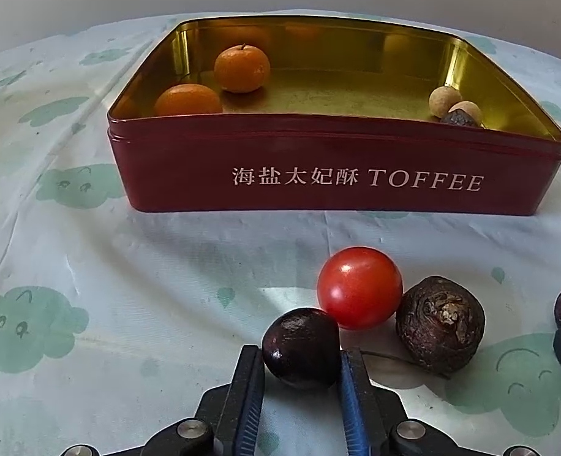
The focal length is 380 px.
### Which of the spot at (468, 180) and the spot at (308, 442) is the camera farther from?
the spot at (468, 180)

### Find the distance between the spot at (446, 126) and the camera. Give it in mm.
around 148 mm

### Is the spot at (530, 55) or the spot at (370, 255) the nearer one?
the spot at (370, 255)

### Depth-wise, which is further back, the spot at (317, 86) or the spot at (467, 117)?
the spot at (317, 86)

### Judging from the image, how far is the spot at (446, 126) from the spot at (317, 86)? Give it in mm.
around 154 mm

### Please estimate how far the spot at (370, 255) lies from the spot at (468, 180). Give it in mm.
around 79 mm

